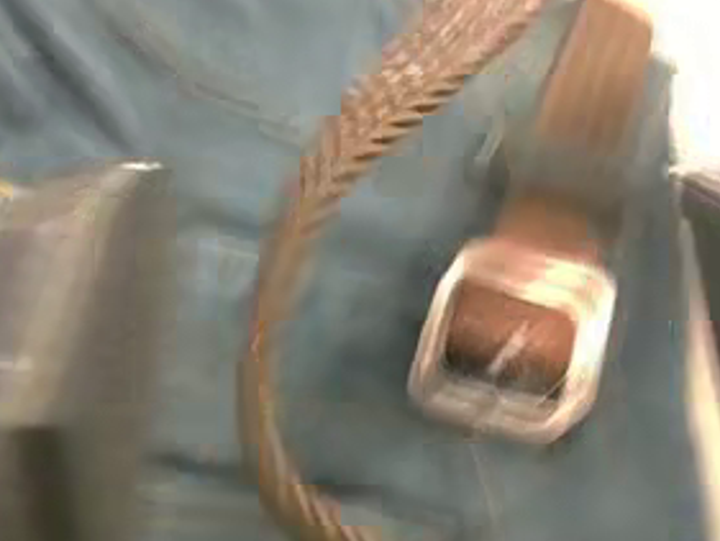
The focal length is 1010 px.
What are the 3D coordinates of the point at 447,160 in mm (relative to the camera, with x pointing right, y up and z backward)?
(26, 34, -307)

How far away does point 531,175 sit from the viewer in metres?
0.29

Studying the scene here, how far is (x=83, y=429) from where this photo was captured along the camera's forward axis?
0.07 m

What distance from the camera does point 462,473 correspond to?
0.25 m

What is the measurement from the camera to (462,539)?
0.785 ft

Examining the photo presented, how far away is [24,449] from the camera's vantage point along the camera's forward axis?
6.2 centimetres

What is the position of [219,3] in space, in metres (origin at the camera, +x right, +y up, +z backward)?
(-0.048, 0.090, -0.336)

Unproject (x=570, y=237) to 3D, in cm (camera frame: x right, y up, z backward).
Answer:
(5.7, 0.9, -27.7)

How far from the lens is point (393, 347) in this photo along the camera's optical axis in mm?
269

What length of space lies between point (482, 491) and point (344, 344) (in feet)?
0.17

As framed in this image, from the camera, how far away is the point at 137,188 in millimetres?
85

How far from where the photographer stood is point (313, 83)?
1.098 feet

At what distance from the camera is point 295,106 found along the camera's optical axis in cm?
32.6
